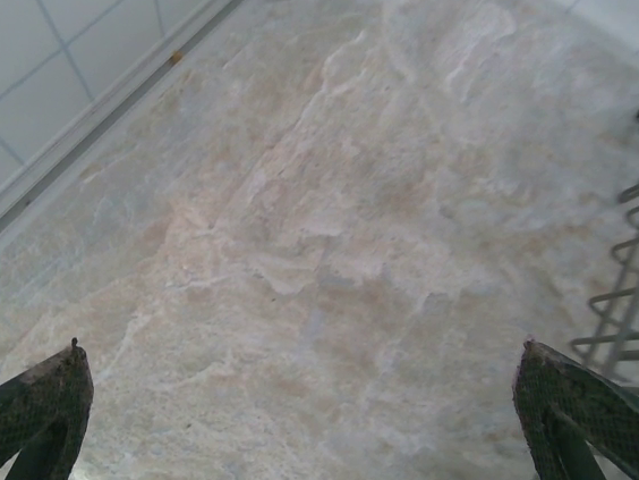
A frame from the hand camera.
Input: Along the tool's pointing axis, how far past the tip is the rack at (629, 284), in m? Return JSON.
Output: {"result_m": 0.183}
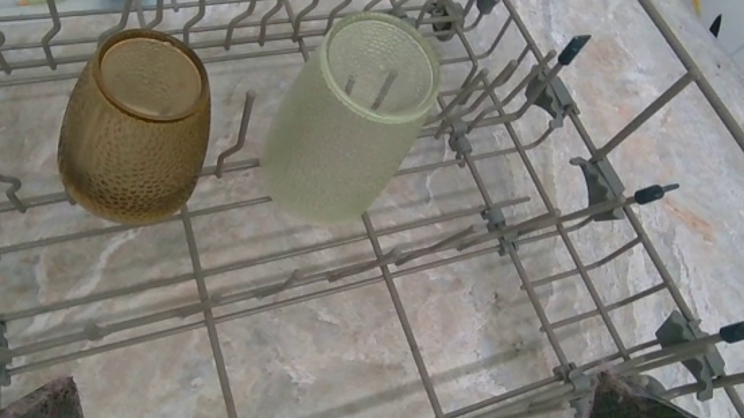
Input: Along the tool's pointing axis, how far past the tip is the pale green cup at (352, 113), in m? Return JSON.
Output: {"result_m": 0.157}
